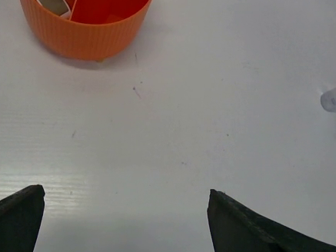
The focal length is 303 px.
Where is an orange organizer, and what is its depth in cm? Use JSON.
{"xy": [85, 39], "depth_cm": 31.4}
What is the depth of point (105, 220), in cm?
35.5
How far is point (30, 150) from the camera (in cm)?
34.9
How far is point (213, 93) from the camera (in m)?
0.419
